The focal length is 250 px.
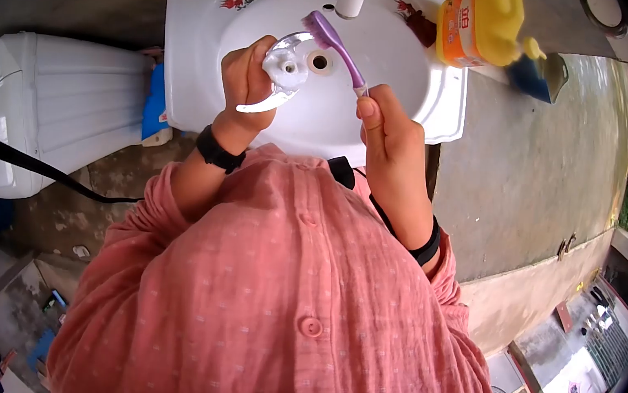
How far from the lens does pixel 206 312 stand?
0.453 ft

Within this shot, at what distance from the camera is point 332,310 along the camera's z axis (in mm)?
165

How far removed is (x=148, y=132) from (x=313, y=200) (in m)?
0.848

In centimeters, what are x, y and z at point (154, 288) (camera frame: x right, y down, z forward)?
(-11.4, 6.9, 14.6)

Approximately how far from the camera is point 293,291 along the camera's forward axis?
0.169 meters

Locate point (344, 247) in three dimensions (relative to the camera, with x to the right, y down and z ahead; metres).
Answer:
(0.026, 0.042, 0.207)

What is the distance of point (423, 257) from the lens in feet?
0.791

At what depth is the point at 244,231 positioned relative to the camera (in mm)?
184

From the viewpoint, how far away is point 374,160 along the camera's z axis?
20.6 centimetres

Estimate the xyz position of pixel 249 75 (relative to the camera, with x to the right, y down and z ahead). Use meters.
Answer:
(-0.049, -0.096, 0.177)

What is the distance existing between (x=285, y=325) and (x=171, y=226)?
17.7 cm

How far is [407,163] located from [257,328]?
166 millimetres

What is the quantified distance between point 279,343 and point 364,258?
0.097 metres

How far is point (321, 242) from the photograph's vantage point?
0.199m

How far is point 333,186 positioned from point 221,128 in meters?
0.129

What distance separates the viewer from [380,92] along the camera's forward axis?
0.190 m

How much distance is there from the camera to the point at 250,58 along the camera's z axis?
17.2cm
